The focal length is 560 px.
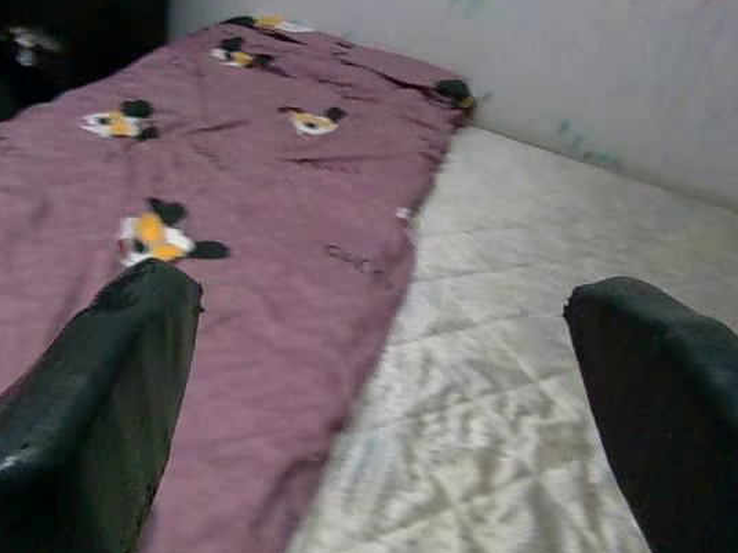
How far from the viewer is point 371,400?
0.555m

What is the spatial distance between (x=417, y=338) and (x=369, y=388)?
105 millimetres

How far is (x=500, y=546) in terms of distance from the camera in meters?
0.463

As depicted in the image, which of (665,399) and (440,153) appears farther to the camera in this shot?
(440,153)

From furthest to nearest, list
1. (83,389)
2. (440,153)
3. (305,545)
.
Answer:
1. (440,153)
2. (305,545)
3. (83,389)

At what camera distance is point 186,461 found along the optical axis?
0.418m

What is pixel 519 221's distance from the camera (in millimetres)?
952

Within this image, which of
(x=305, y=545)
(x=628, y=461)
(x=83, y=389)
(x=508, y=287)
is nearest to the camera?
(x=83, y=389)

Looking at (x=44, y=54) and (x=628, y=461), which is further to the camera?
(x=44, y=54)

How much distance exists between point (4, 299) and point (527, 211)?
79.3cm

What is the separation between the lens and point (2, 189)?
639mm

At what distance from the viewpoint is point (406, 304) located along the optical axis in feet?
2.267

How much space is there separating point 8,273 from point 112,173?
0.230 m

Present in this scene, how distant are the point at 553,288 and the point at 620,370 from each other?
0.751 metres

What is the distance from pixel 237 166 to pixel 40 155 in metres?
0.261

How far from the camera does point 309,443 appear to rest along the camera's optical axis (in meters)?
0.459

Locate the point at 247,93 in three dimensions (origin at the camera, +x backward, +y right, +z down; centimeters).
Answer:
(-101.4, -22.3, -33.6)

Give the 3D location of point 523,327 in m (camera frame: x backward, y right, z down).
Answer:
(-0.715, 0.192, 0.064)

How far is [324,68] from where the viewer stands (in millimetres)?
1152

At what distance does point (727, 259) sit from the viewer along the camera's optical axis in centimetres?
102.8

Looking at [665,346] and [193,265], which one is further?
[193,265]

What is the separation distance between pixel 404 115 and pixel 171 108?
17.17 inches

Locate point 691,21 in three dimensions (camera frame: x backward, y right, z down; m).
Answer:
(-1.107, 0.621, -0.493)
